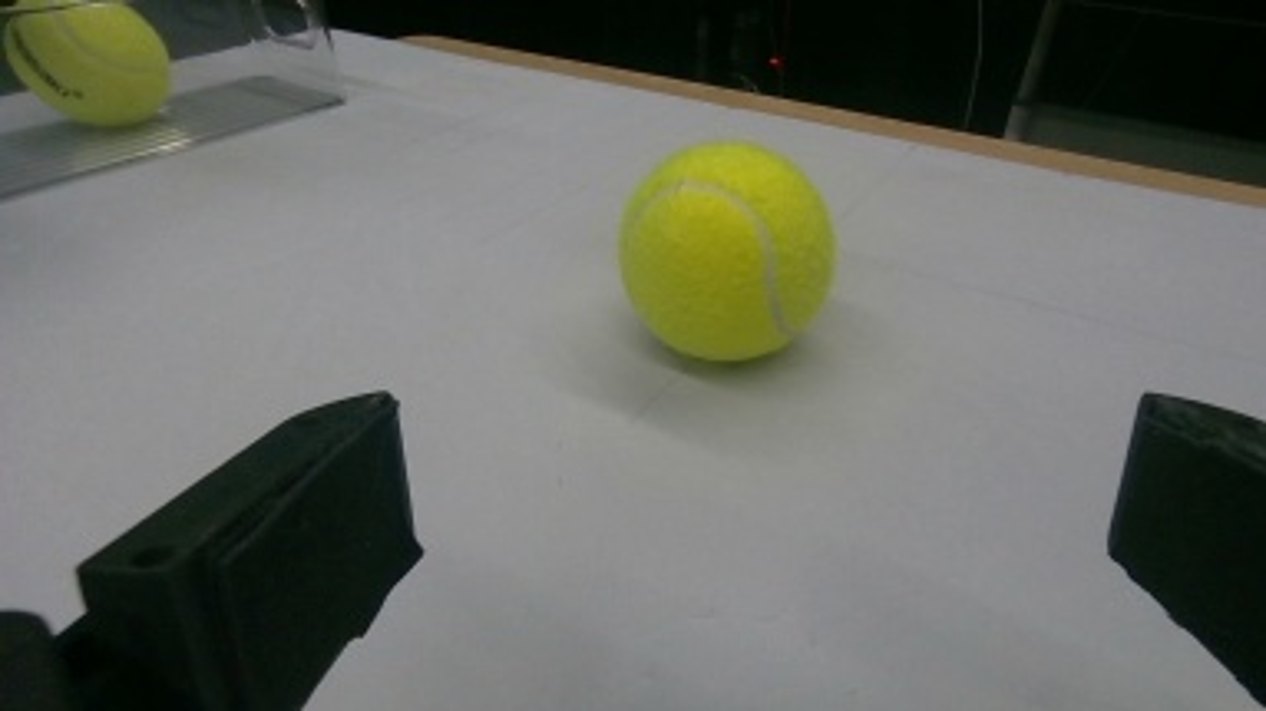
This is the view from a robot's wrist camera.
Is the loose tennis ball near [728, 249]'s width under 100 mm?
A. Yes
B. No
A
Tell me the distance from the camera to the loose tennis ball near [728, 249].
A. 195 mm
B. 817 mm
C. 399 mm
A
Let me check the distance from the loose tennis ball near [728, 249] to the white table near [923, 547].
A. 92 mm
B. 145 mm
A
